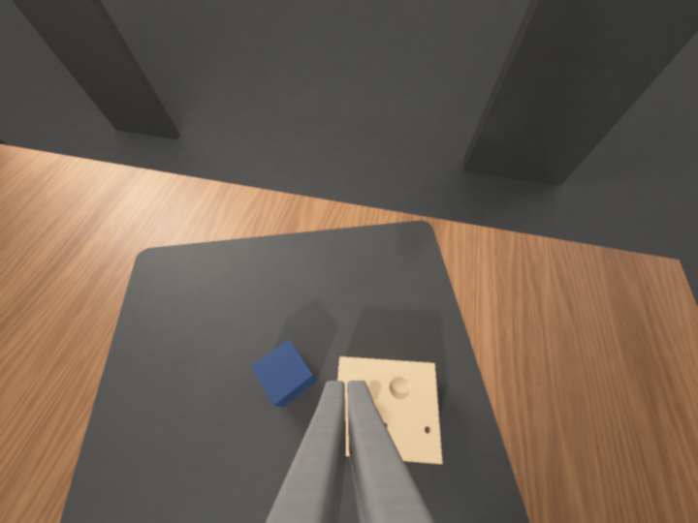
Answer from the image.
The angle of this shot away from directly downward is 30 degrees.
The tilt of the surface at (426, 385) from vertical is 90 degrees.
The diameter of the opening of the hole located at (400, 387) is 1.6 centimeters.
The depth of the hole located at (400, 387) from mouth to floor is 0.3 centimeters.
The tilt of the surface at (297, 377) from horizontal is 0 degrees.
